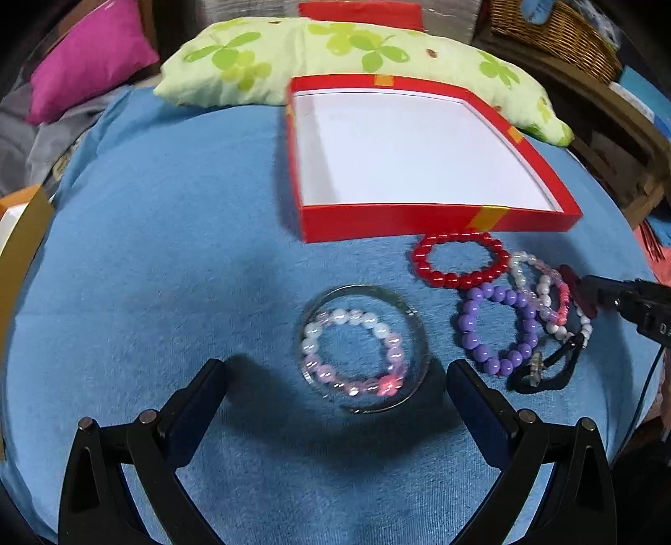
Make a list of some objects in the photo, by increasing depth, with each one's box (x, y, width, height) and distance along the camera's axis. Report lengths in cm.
pink white bead bracelet: [301, 309, 107, 88], 10.7 cm
purple bead bracelet: [458, 282, 83, 94], 11.3 cm
red bead bracelet: [411, 231, 99, 59], 13.5 cm
red box lid: [286, 74, 296, 168], 19.9 cm

